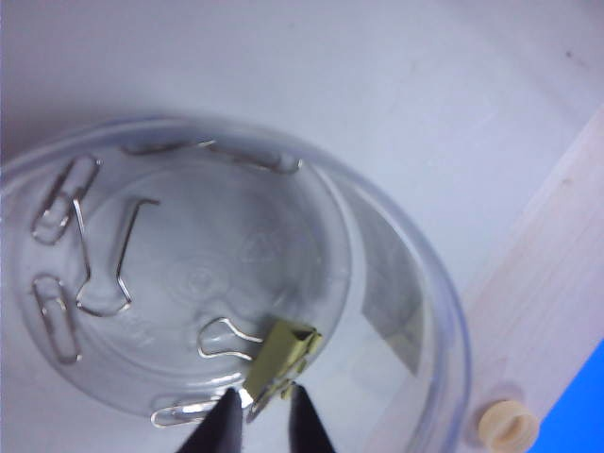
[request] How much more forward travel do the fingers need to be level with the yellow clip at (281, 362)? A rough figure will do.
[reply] 3 cm
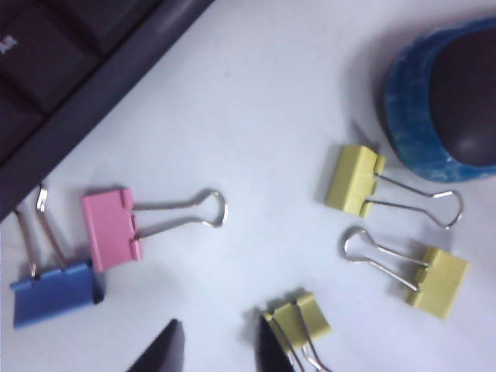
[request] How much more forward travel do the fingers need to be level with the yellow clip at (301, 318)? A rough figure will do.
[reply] 3 cm
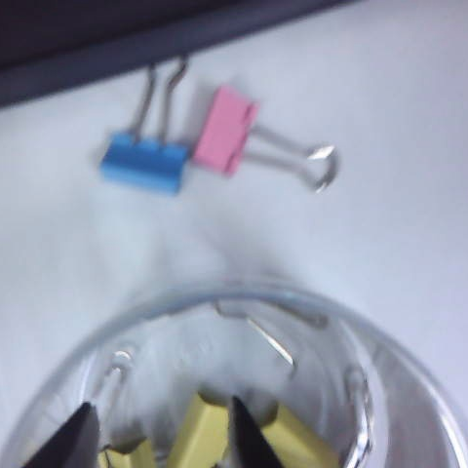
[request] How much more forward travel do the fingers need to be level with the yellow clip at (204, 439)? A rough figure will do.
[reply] 3 cm
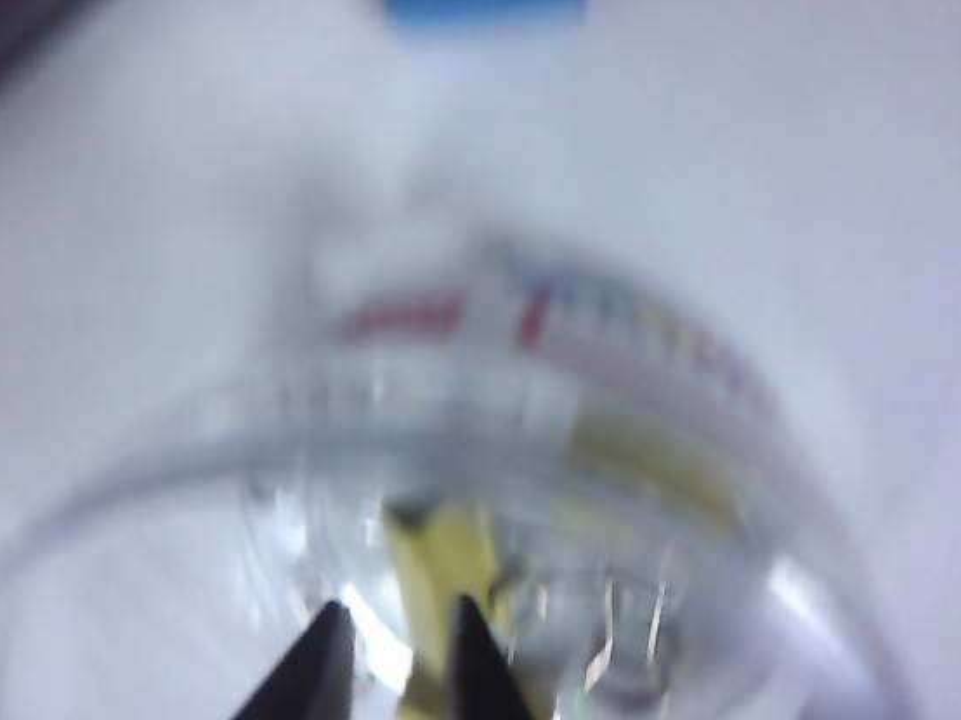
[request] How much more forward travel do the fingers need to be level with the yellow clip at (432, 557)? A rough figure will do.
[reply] 3 cm
